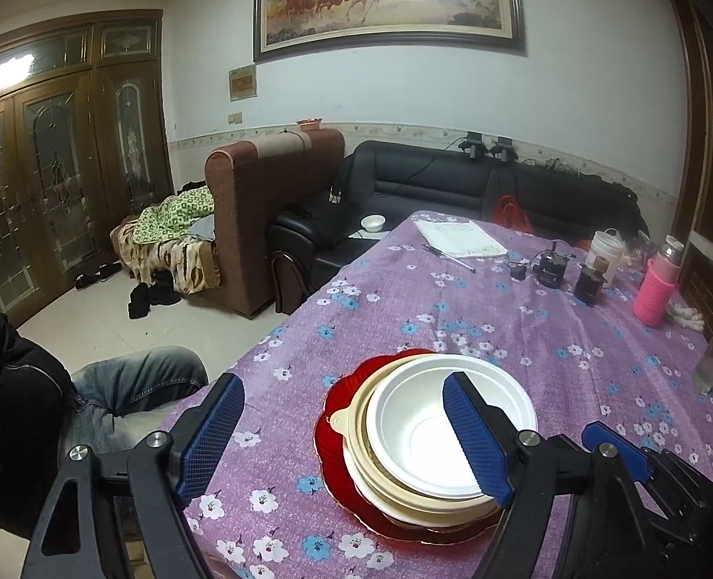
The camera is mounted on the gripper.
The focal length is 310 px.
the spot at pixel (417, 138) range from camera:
172 centimeters
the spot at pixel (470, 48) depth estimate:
127 centimeters
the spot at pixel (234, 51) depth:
181 centimeters
